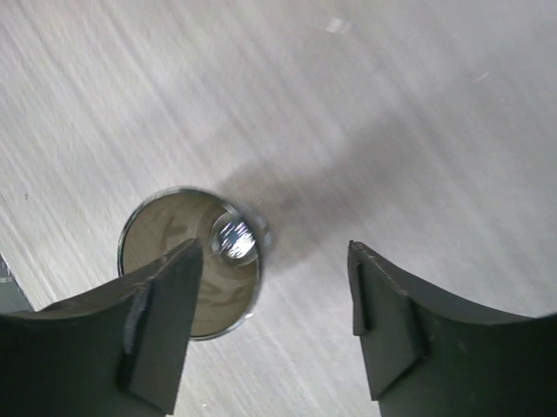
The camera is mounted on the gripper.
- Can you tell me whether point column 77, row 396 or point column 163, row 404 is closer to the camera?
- Closer: point column 77, row 396
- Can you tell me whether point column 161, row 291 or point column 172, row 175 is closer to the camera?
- Closer: point column 161, row 291
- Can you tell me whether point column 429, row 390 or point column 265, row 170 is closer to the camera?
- Closer: point column 429, row 390
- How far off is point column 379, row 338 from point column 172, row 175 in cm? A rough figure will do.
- Somewhere around 23 centimeters.
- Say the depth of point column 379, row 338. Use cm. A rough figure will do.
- Its depth is about 10 centimeters.
